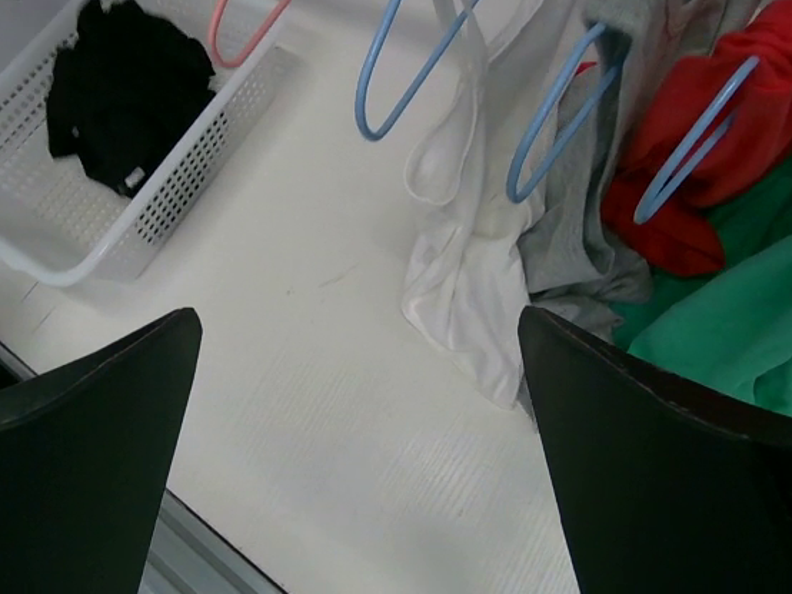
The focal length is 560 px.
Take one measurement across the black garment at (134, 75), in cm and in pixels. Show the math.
True size ≈ 19.1 cm
Edges: (83, 167), (165, 20)
Size in pixels = √((165 − 83)² + (167 − 20)²) = 168 px
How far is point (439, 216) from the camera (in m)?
0.372
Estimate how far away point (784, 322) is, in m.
0.233
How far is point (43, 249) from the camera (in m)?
0.545
